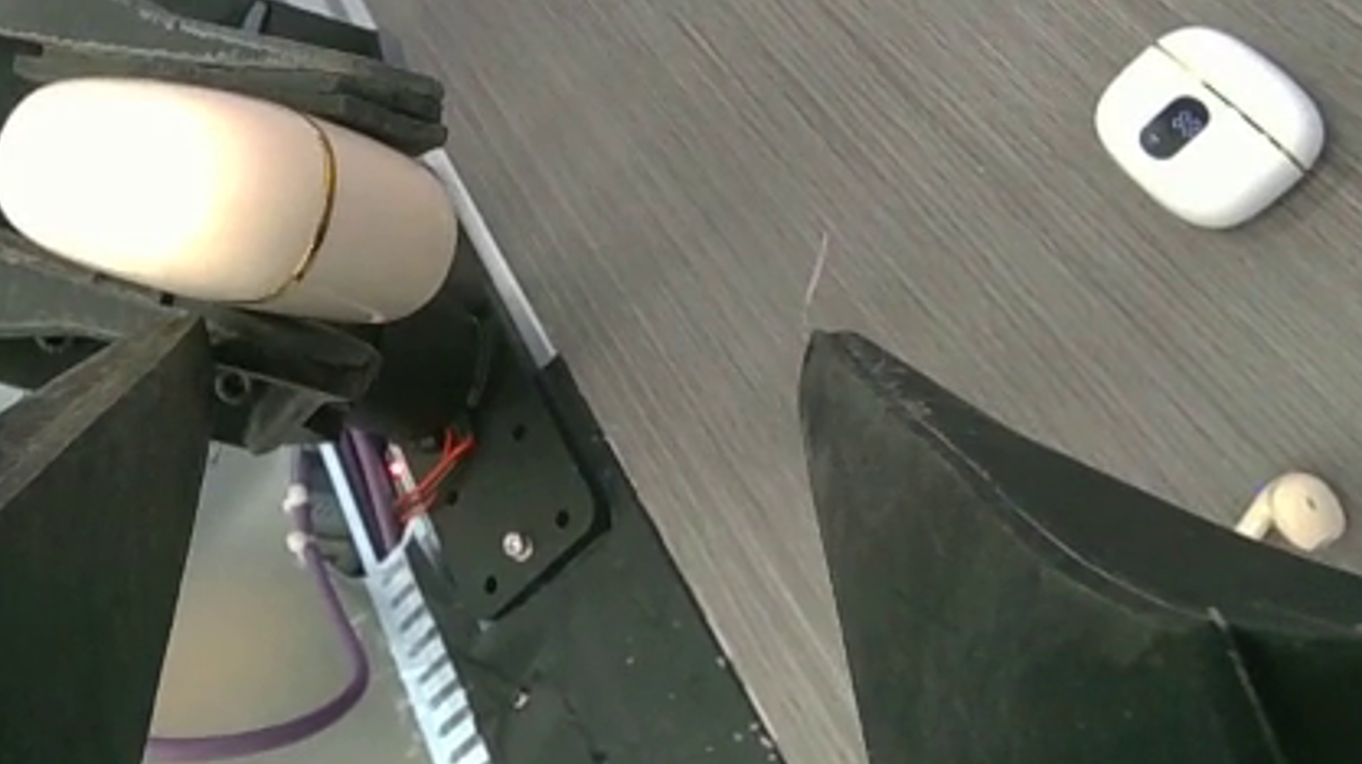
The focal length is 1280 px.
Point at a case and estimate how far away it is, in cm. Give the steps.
Position in the image: (220, 200)
Opposite edges: (206, 303), (243, 97)
Size in the image = sqrt((243 - 206)**2 + (303 - 97)**2) = 209 px
Real size ~ 2.3 cm
Depth = focal length * real size / size in the image = 1280 * 2.3 / 209 = 14.1 cm
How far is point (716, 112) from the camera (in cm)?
47.1
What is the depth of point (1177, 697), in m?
0.063
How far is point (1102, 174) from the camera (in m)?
0.369
